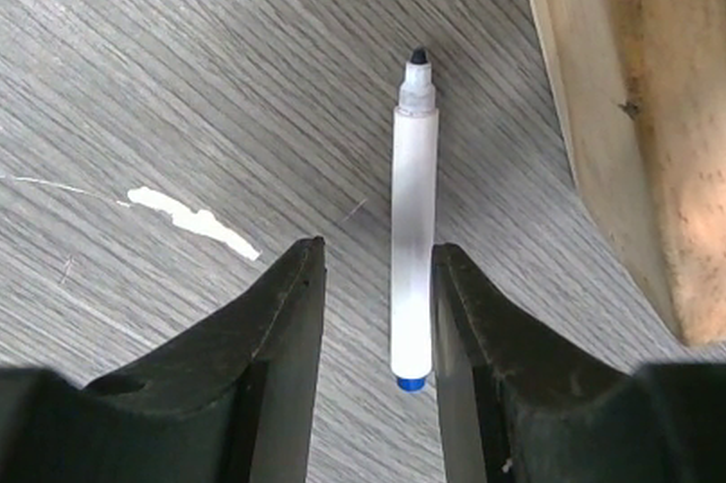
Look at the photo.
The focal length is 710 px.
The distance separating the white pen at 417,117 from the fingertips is 0.03 meters.
